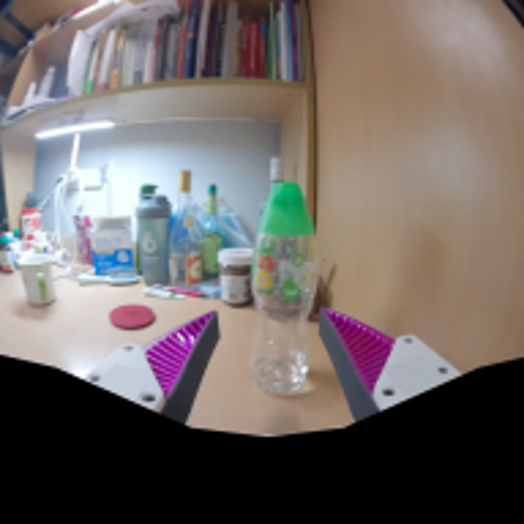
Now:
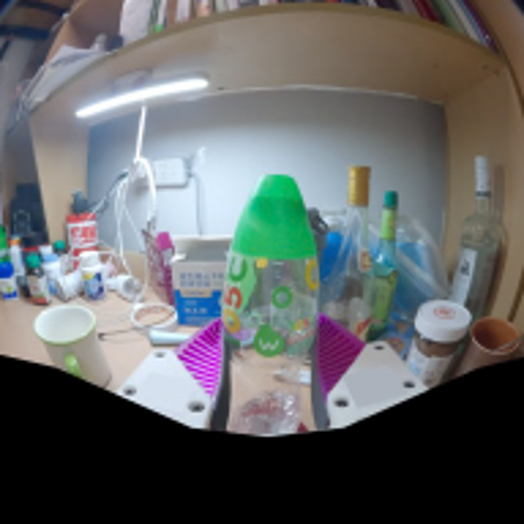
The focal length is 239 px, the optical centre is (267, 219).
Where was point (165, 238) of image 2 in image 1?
[87, 220]
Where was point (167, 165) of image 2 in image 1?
[90, 172]
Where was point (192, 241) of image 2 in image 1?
[104, 218]
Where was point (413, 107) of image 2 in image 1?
[265, 124]
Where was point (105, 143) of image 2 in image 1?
[46, 153]
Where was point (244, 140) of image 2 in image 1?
[140, 154]
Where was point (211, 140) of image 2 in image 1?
[118, 154]
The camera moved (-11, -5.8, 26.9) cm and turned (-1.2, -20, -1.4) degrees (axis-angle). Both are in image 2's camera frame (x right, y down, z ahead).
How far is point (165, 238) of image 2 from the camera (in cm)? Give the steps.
Match in image 1: (87, 220)
Lens distortion: too large to triangulate
Depth by eye ~ 42.9 cm
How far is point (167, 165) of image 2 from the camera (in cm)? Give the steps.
Match in image 1: (90, 172)
Lens distortion: too large to triangulate
Depth by eye ~ 62.6 cm
